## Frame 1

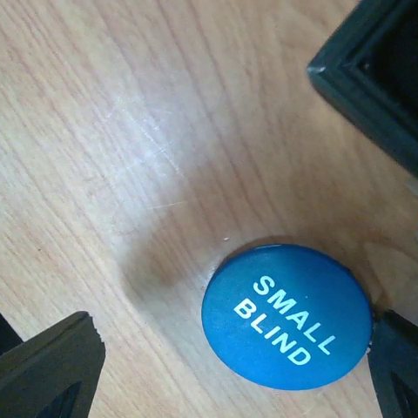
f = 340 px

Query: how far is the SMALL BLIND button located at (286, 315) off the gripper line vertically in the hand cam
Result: up by 0.005 m
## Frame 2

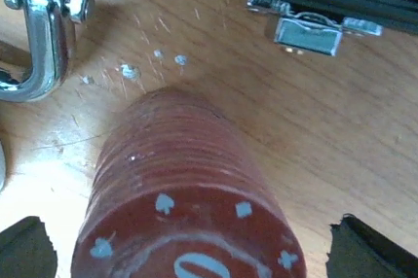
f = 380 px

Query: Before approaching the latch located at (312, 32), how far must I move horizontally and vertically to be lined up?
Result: right by 0.024 m, then up by 0.051 m
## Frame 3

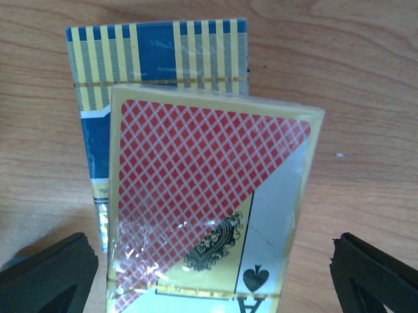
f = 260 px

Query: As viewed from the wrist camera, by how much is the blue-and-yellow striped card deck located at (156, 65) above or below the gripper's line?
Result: up by 0.061 m
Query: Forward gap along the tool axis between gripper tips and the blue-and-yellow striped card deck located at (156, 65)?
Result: about 0.026 m
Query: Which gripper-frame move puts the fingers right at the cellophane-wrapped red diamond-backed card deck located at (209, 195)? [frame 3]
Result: left by 0.001 m, then up by 0.025 m, then back by 0.003 m
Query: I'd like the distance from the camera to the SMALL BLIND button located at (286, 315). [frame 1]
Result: about 0.093 m
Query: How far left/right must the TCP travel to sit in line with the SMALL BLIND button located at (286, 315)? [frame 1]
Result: right by 0.014 m
